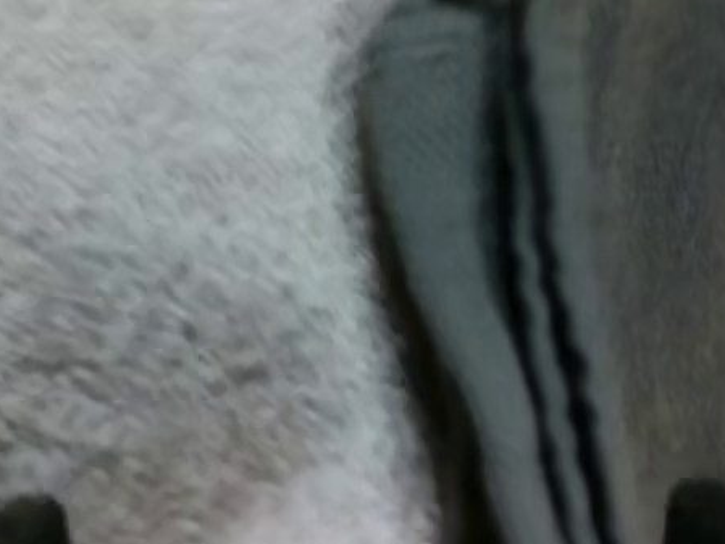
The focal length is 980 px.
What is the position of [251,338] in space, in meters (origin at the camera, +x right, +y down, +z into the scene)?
(-0.015, 0.009, 0.128)

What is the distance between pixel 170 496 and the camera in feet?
0.394

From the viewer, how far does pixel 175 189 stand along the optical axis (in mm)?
118

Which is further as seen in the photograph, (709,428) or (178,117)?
(709,428)

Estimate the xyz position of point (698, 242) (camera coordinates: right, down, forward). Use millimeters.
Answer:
(51, -4, 154)

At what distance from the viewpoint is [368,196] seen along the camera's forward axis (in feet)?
0.470

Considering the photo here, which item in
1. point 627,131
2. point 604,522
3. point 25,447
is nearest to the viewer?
point 25,447

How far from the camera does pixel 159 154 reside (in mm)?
116

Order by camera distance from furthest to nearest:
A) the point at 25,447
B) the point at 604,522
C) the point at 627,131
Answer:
the point at 604,522, the point at 627,131, the point at 25,447

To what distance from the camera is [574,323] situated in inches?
5.09

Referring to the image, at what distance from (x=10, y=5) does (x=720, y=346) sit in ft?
0.384

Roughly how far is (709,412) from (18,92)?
113 mm

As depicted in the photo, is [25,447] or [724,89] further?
[724,89]

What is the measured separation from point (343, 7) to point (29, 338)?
0.064m

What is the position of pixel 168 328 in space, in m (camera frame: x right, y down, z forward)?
(-0.023, 0.007, 0.118)

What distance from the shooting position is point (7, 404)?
10.3 cm

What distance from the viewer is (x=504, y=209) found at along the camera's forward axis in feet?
0.453

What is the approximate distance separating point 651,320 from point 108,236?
0.079m

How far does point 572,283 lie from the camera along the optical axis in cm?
12.7

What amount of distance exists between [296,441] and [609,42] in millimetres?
69

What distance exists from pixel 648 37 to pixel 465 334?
50mm

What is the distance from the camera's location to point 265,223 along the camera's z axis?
129 millimetres
